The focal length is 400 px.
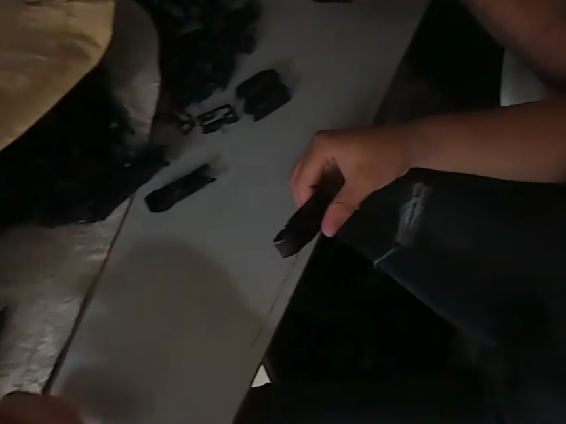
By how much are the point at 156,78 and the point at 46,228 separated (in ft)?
0.585

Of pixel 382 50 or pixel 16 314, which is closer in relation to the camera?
pixel 16 314

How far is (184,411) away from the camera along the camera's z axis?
327 millimetres

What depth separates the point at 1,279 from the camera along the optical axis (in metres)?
0.361

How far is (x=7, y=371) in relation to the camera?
0.336 metres

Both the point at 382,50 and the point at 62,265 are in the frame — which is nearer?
the point at 62,265

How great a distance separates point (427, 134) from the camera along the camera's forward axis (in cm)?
33.3

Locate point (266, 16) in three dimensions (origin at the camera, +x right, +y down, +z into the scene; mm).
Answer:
(-19, -232, 463)

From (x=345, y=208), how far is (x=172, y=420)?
218 mm

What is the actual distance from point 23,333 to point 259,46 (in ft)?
1.211

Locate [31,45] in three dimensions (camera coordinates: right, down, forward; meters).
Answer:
(-0.174, -0.116, 0.270)

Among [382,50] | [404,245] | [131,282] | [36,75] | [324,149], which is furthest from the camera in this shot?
[404,245]

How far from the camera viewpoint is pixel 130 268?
0.367 meters

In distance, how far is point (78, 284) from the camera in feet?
1.182

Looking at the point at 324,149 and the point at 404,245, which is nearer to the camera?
the point at 324,149

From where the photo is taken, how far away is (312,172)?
13.06 inches

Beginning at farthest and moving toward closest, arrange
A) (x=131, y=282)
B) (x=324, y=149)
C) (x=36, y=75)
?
(x=131, y=282) → (x=324, y=149) → (x=36, y=75)

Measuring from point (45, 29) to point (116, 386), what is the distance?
28.1 centimetres

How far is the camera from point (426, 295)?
0.484m

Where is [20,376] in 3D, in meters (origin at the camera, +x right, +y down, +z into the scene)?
(-0.217, 0.136, 0.334)

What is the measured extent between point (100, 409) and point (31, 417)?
0.071 meters

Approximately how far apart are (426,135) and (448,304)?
0.761 feet

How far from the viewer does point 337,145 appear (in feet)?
1.070
